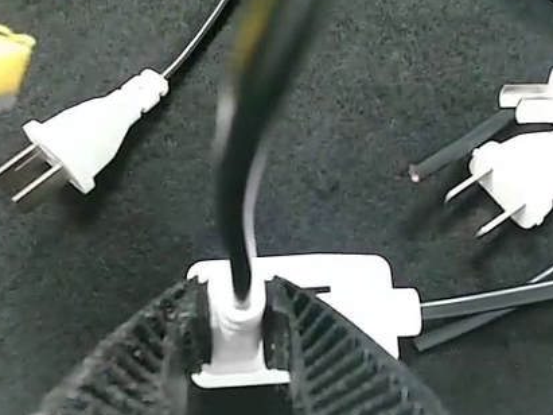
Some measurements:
Operator: Depth to the spot at pixel <462, 235>, please. Answer in cm.
Robot: 16.2 cm
Operator: Can you tell how far the spot at pixel <170, 301> is from the camera, in cm?
Robot: 11.6 cm
Operator: The white two-prong plug at pixel <232, 336> and the spot at pixel <80, 408>: which of them is farther from the lens?
Robot: the white two-prong plug at pixel <232, 336>
Operator: Please determine whether the spot at pixel <396, 196> is closer to the camera than the spot at pixel <10, 81>. Write 1 for yes and 0 for no.
Robot: 0
Operator: Is the spot at pixel <354, 201> more than 9 cm from where the picture was taken? Write 1 for yes and 0 for no.
Robot: 1
Operator: Range to the spot at pixel <501, 353>, in cm?
Robot: 15.4 cm
